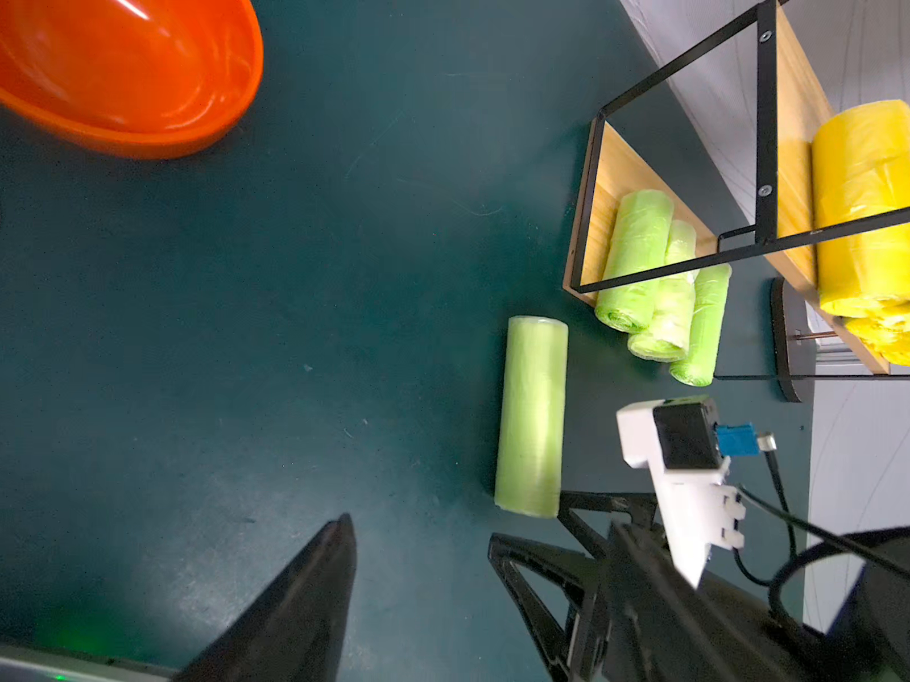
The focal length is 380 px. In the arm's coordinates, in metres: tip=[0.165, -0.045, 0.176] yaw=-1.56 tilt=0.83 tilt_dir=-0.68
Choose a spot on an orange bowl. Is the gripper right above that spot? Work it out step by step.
Orange bowl: pixel (137, 77)
Going straight down, the gripper lands at: (323, 453)
Error right in the image ≈ -0.101 m
Error up in the image ≈ 0.183 m
Image right, in the arm's axes = (cos(yaw), sin(yaw)) = (cos(-1.56), sin(-1.56)) = (0.011, -1.000)
Image up, in the arm's axes = (-sin(yaw), cos(yaw)) = (1.000, 0.011)
Move = error right × image right + error up × image up = -0.101 × (0.011, -1.000) + 0.183 × (1.000, 0.011) = (0.182, 0.103) m
Goal = tip + move = (0.165, -0.045) + (0.182, 0.103) = (0.347, 0.058) m
Distance to move = √(0.182² + 0.103²) = 0.209 m
Lined up (within 0.02 m)? 0.209 ≥ 0.02, so no
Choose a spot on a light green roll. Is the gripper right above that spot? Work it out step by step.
Light green roll: pixel (535, 373)
Going straight down, the gripper lands at: (323, 453)
Error right in the image ≈ 0.142 m
Error up in the image ≈ 0.047 m
Image right, in the arm's axes = (cos(yaw), sin(yaw)) = (cos(-1.56), sin(-1.56)) = (0.011, -1.000)
Image up, in the arm's axes = (-sin(yaw), cos(yaw)) = (1.000, 0.011)
Move = error right × image right + error up × image up = 0.142 × (0.011, -1.000) + 0.047 × (1.000, 0.011) = (0.049, -0.141) m
Goal = tip + move = (0.165, -0.045) + (0.049, -0.141) = (0.214, -0.186) m
Distance to move = √(0.049² + (-0.141)²) = 0.149 m
Lined up (within 0.02 m)? 0.149 ≥ 0.02, so no
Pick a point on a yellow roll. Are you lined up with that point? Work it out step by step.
Yellow roll: pixel (872, 266)
Going straight down, the gripper lands at: (323, 453)
Error right in the image ≈ 0.267 m
Error up in the image ≈ 0.104 m
Image right, in the arm's axes = (cos(yaw), sin(yaw)) = (cos(-1.56), sin(-1.56)) = (0.011, -1.000)
Image up, in the arm's axes = (-sin(yaw), cos(yaw)) = (1.000, 0.011)
Move = error right × image right + error up × image up = 0.267 × (0.011, -1.000) + 0.104 × (1.000, 0.011) = (0.107, -0.266) m
Goal = tip + move = (0.165, -0.045) + (0.107, -0.266) = (0.272, -0.311) m
Distance to move = √(0.107² + (-0.266)²) = 0.287 m
Lined up (within 0.02 m)? 0.287 ≥ 0.02, so no
